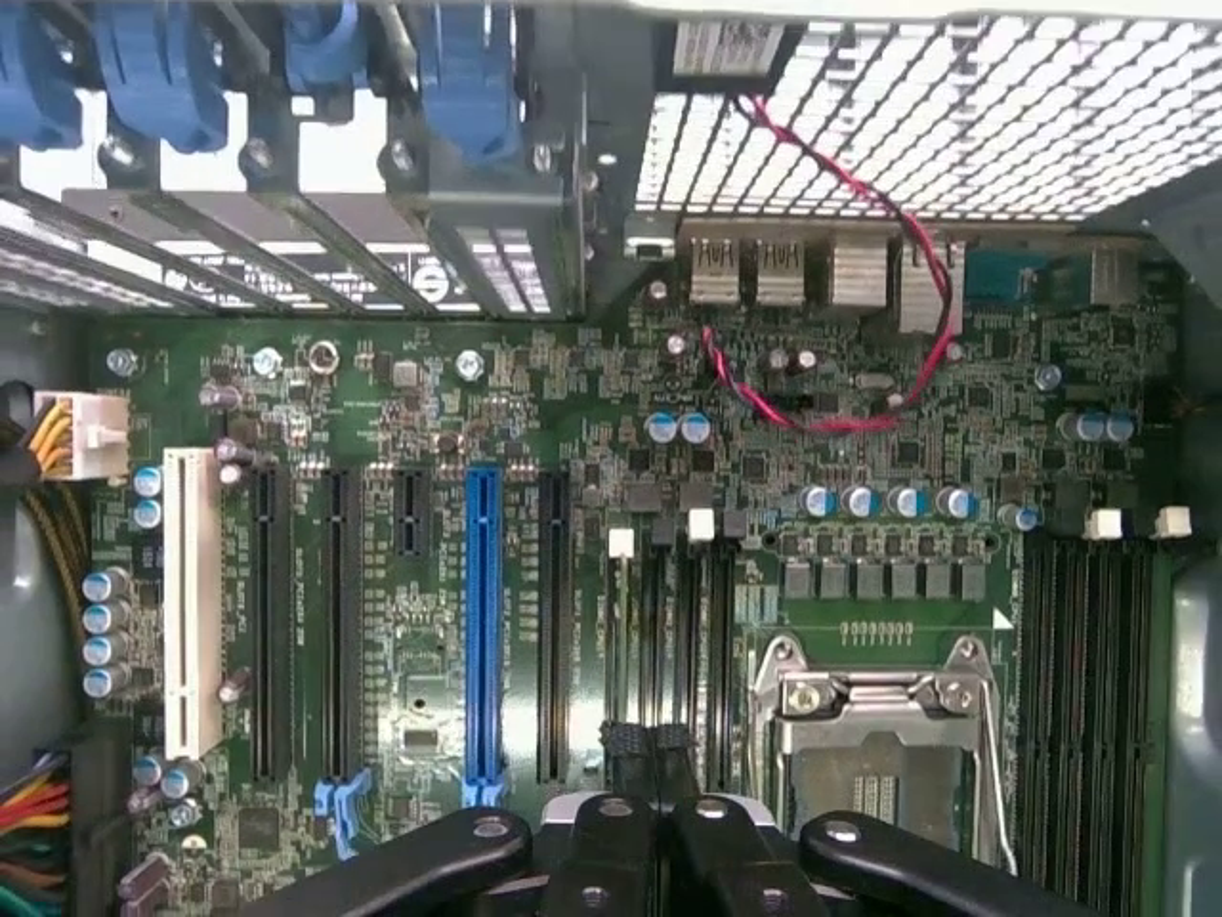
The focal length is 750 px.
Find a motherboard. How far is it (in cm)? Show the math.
Position in the image: (503, 539)
Edge pixels: (133, 606), (1155, 553)
Apparent size = √((1155 − 133)² + (606 − 553)²) = 1023 px
Real size ≈ 30.2 cm
Depth = focal length × real size ÷ apparent size = 750 × 30.2 ÷ 1023 = 22.1 cm
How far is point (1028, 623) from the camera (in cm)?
22.6
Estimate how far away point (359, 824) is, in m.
0.224
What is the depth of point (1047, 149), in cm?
14.1
